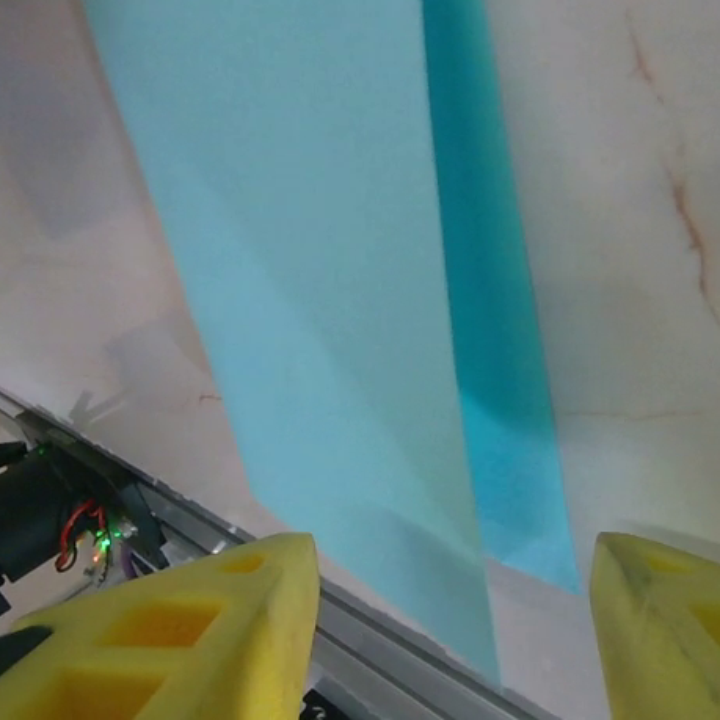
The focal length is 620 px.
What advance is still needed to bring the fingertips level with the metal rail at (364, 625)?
~0.068 meters
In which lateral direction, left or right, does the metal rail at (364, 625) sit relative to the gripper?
left
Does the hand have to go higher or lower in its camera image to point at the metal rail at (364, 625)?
down
